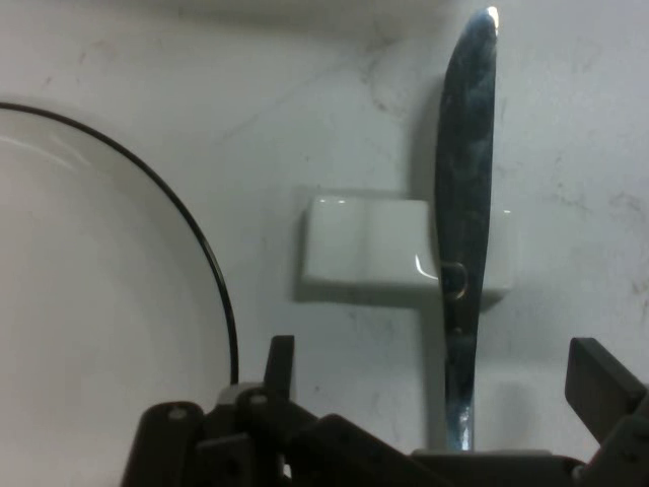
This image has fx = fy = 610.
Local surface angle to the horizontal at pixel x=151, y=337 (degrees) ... 0
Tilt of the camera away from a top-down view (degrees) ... 11
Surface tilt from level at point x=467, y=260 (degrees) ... 13
